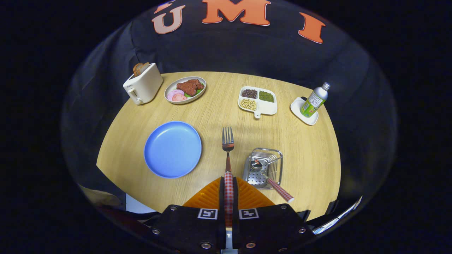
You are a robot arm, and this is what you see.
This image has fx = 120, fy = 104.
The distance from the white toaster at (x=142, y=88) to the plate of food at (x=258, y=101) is 49 centimetres.
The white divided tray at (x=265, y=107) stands 2 centimetres high.
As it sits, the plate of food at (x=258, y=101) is 2 centimetres tall.
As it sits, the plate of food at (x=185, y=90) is 3 centimetres tall.
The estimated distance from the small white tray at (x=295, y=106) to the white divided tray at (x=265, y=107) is 15 centimetres.
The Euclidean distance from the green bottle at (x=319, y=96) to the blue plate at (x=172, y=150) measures 51 centimetres.
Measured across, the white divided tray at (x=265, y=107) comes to 15 centimetres.
